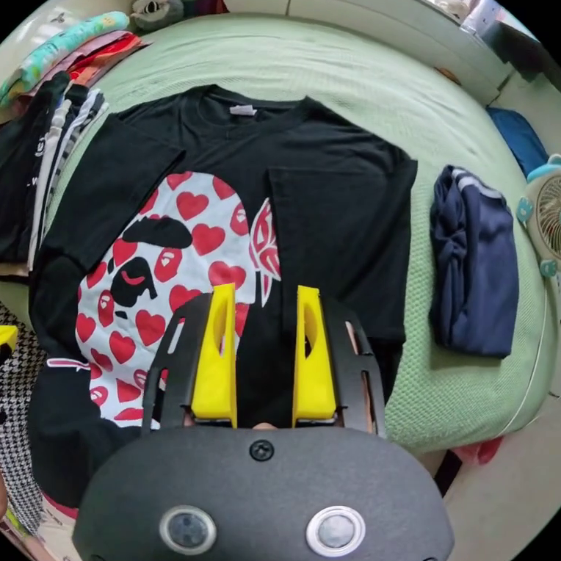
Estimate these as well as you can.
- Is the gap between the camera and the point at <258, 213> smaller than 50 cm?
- Yes
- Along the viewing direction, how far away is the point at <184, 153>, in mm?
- About 248 mm
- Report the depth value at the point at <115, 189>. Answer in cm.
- About 22.9 cm
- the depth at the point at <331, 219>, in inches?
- About 9.7 in
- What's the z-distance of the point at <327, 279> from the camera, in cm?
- About 22.9 cm
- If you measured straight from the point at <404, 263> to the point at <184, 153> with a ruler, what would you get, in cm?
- About 33.0 cm
